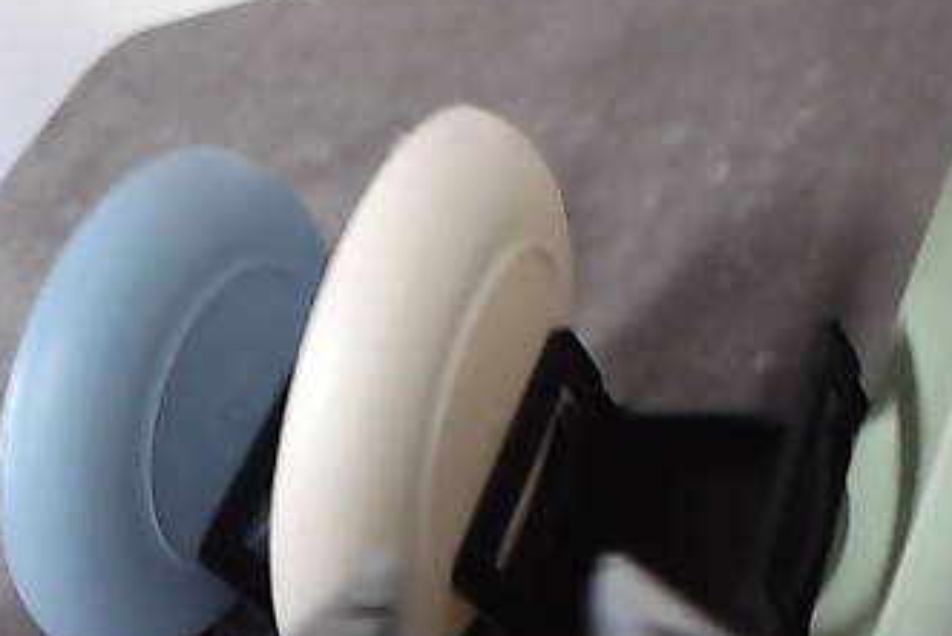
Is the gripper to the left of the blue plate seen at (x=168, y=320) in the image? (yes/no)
No
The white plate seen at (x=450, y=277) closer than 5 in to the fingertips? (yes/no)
No
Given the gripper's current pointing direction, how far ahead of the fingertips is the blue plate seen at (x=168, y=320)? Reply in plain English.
13.1 in forward.
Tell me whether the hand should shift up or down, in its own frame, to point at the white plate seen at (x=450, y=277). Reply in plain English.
Move the gripper down.
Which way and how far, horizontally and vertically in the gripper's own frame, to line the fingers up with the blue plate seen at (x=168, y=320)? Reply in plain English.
The gripper should go 4.8 in left and 3.6 in down.
